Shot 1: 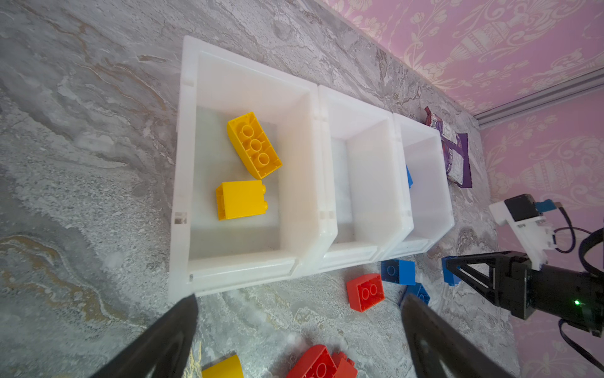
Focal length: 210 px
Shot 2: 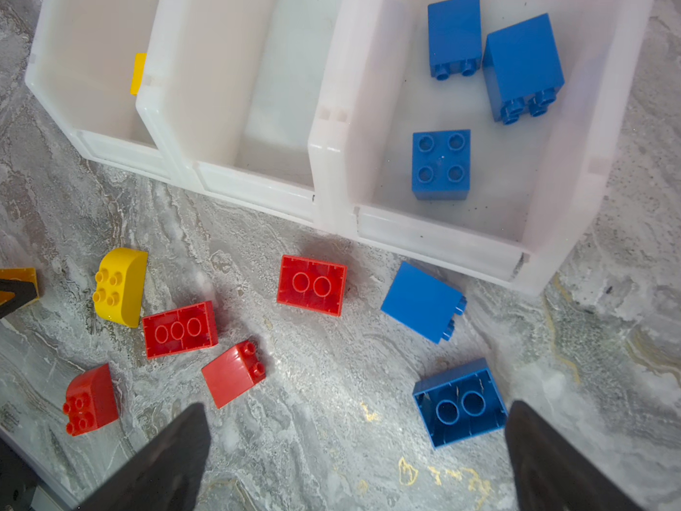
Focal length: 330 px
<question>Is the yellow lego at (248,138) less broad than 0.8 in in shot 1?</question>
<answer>Nope.</answer>
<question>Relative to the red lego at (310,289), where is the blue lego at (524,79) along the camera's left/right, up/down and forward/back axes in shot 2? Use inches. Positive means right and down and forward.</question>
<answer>[4.8, -4.5, -1.9]</answer>
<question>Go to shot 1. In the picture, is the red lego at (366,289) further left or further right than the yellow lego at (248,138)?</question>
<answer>right</answer>
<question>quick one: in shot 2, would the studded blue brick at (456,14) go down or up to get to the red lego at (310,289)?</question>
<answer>down</answer>
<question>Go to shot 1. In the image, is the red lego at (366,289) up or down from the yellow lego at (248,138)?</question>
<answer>down</answer>
